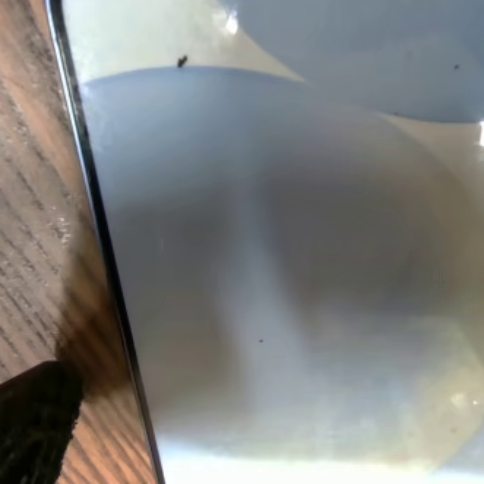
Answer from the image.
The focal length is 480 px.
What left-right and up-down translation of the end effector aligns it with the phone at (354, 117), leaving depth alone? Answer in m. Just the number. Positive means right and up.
(0.008, 0.056)
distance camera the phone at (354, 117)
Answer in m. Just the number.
0.068
